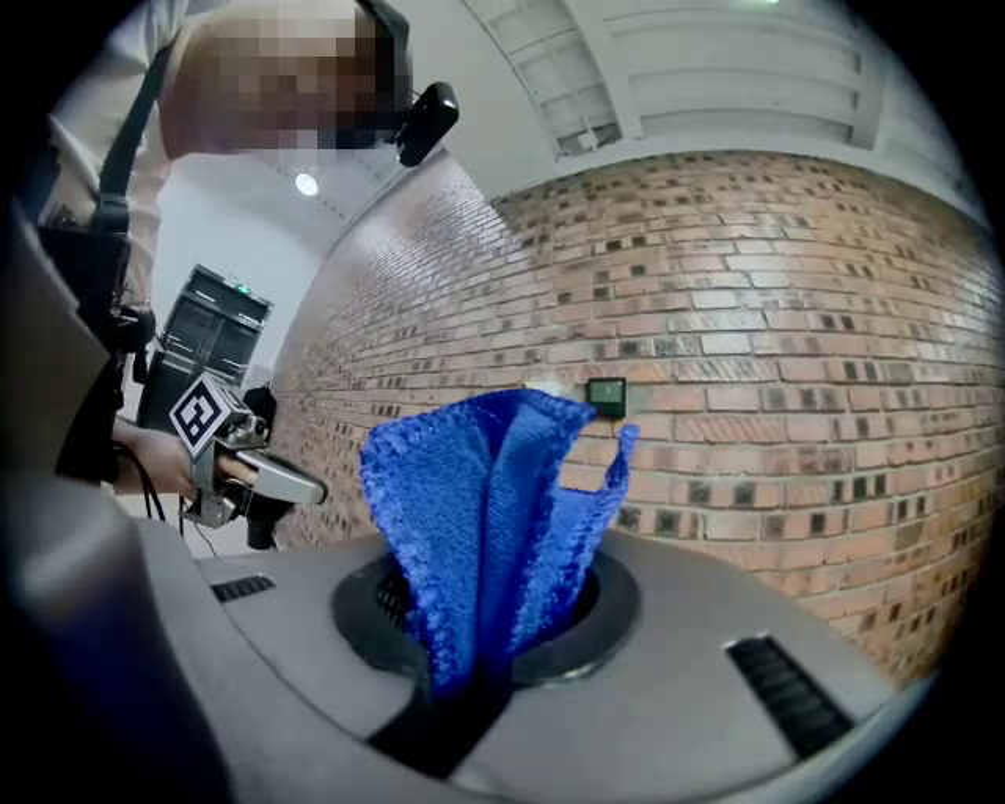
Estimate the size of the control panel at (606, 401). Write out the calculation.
Actual span ≈ 10.1 cm
Edges: (606, 377), (606, 420)
Apparent span = 420 - 377 = 43 px
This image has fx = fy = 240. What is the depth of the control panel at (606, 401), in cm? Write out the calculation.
Distance = focal length × actual span / apparent span = 240 × 10.1 / 43 = 56.4 cm
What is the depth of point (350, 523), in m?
0.889
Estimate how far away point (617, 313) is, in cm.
59.0
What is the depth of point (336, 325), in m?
1.770
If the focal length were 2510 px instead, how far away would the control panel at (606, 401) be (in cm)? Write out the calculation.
Distance = focal length × actual span / apparent span = 2510 × 10.1 / 43 = 589.6 cm
